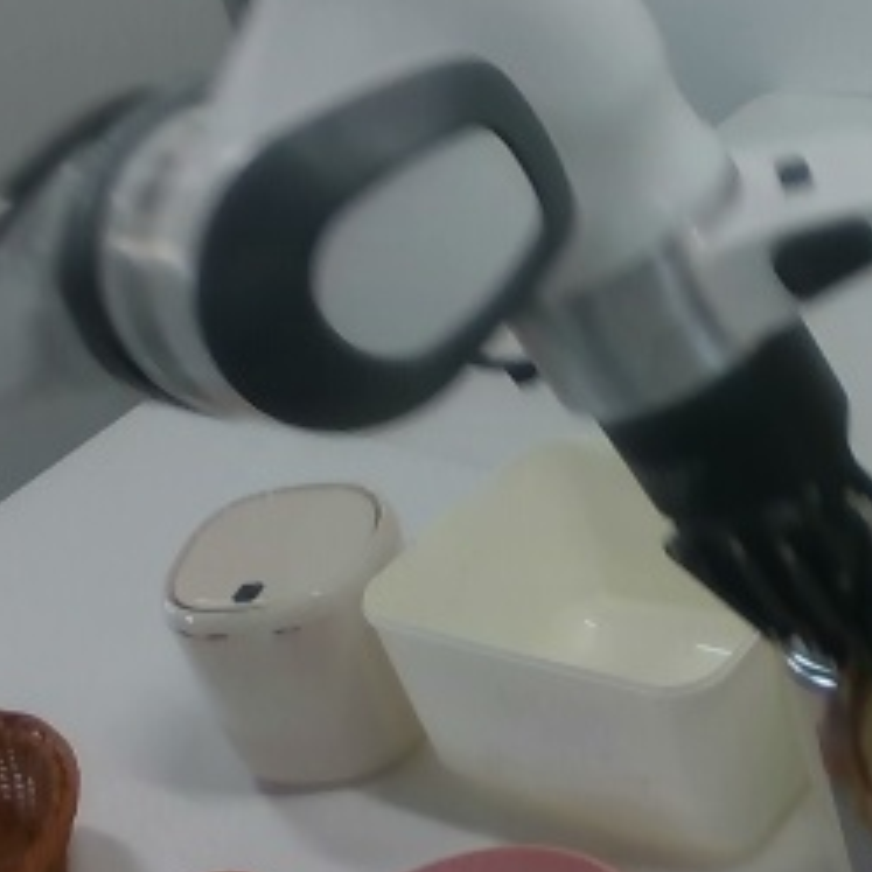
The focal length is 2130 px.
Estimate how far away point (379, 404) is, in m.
0.58
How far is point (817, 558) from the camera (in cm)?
71.0
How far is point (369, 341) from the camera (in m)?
0.56
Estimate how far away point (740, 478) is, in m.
0.67
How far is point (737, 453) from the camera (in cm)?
66.9
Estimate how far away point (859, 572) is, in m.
0.71
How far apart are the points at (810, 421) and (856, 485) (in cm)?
3.0
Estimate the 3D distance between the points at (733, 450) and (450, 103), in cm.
15.6
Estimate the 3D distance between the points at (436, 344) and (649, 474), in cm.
13.0
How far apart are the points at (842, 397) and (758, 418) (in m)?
0.04
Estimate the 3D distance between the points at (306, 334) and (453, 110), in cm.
7.2
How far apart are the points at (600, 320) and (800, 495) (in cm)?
9.4
